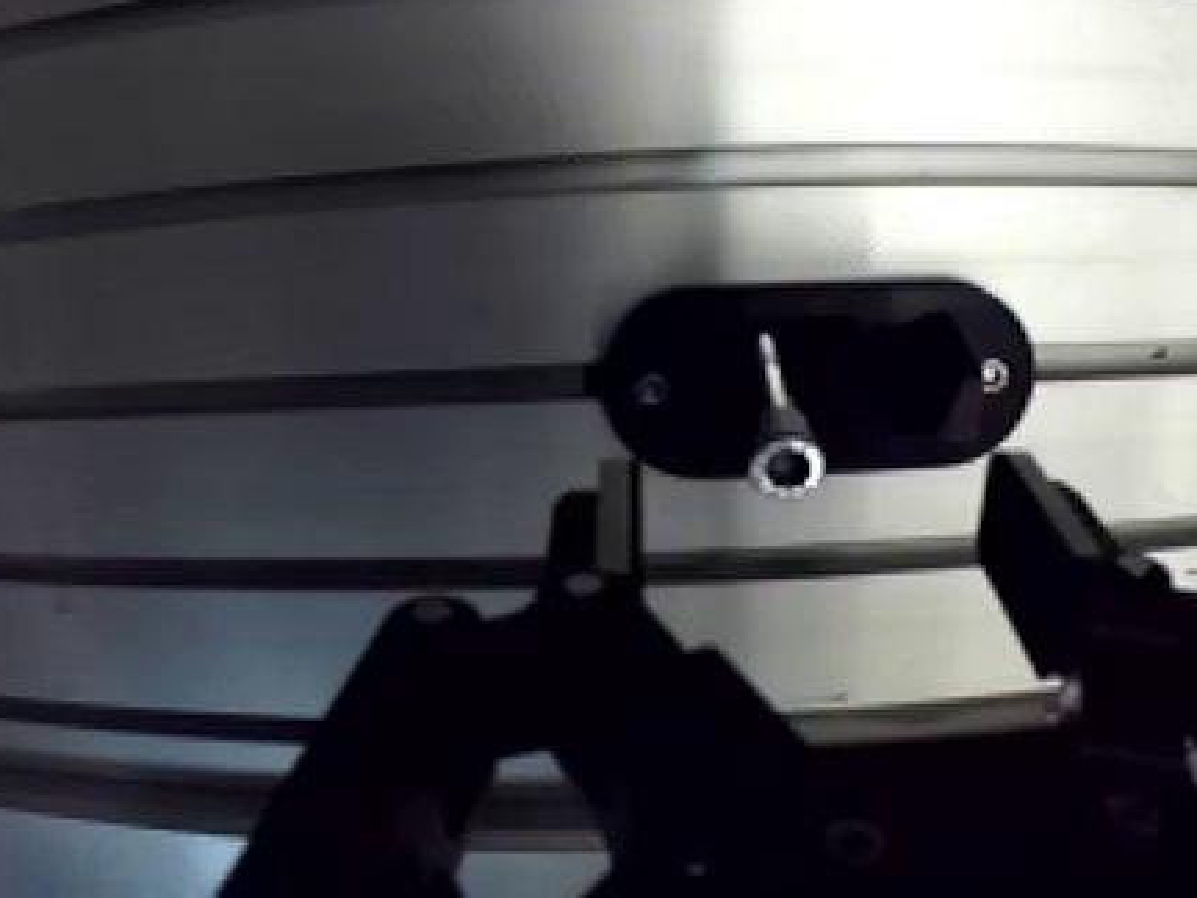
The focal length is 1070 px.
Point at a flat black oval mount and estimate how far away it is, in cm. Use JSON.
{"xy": [904, 383], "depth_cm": 23.4}
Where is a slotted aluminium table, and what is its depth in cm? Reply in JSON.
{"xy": [295, 103], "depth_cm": 24.1}
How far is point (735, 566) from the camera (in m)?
0.274
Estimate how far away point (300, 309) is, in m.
0.254
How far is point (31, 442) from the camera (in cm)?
26.5
